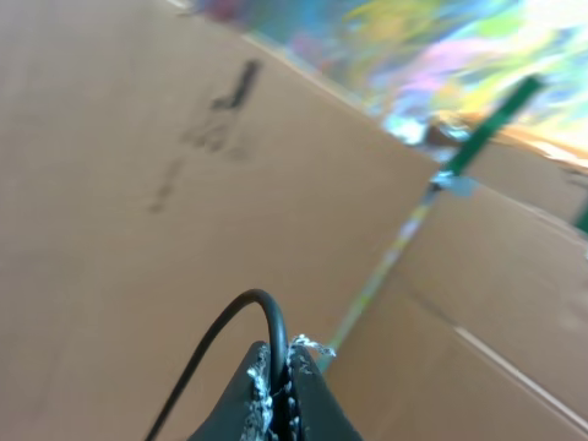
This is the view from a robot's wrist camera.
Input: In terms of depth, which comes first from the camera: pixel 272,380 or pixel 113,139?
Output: pixel 272,380
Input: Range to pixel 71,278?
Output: 47.0 cm
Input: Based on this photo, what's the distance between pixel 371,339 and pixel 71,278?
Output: 78.5 cm
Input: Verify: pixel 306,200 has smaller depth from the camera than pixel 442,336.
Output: yes
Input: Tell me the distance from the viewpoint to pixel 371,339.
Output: 104.9 cm
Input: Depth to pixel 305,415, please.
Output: 6.1 cm
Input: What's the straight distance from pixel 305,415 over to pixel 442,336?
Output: 96.3 cm
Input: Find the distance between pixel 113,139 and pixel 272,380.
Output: 40.4 cm
